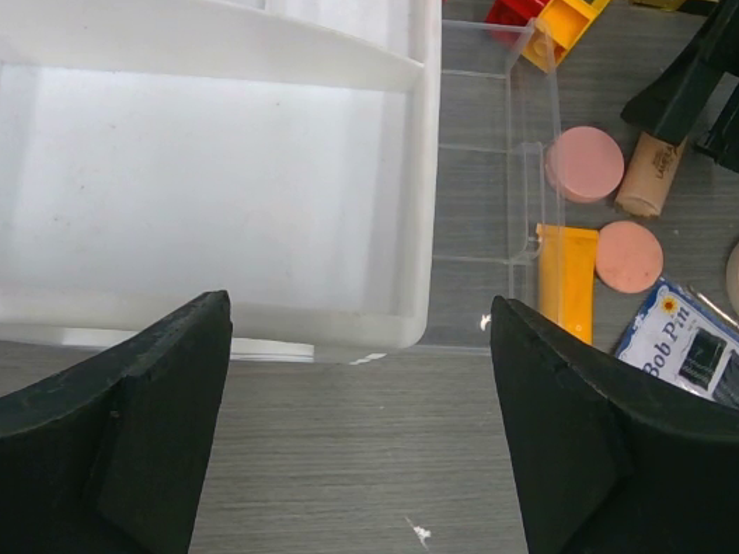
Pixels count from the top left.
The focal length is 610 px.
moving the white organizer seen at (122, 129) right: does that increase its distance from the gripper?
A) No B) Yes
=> A
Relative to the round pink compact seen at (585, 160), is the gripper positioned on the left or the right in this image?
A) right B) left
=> B
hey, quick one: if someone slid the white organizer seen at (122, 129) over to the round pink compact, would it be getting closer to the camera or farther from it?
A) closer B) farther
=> B
